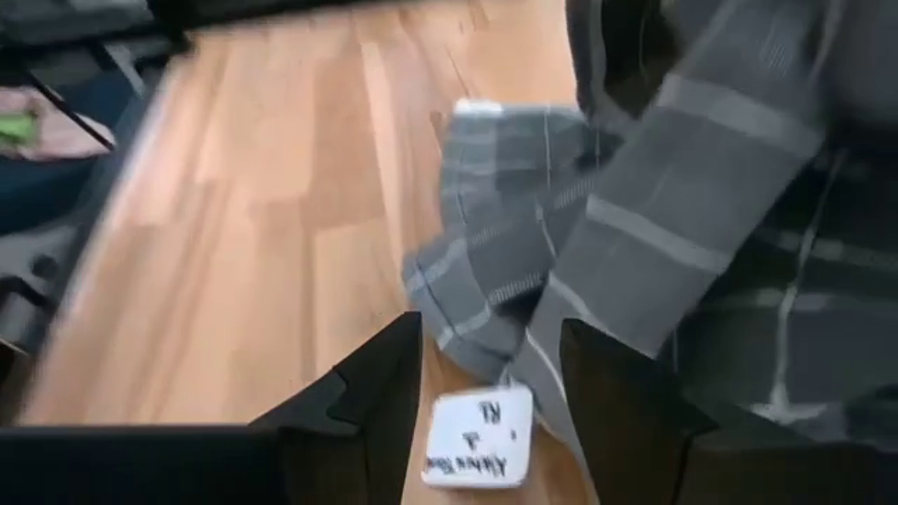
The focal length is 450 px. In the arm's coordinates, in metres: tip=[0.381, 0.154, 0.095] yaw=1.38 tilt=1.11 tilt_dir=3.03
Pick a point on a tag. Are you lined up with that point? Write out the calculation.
Tag: pixel (477, 438)
Where the gripper would land if it went straight down: (510, 438)
Error right in the picture: about -0.012 m
Error up in the picture: about 0.002 m
Picture right, in the arm's axes = (cos(yaw), sin(yaw)) = (cos(1.38), sin(1.38)) = (0.190, 0.982)
Picture up, in the arm's axes = (-sin(yaw), cos(yaw)) = (-0.982, 0.190)
Move = error right * picture right + error up * picture up = -0.012 * (0.190, 0.982) + 0.002 * (-0.982, 0.190) = (-0.004, -0.011) m
New position = tip + move = (0.381, 0.154) + (-0.004, -0.011) = (0.377, 0.143) m
Length of the move = sqrt((-0.004)^2 + (-0.011)^2) = 0.012 m
Lined up (within 0.02 m)? 0.012 < 0.02, so yes
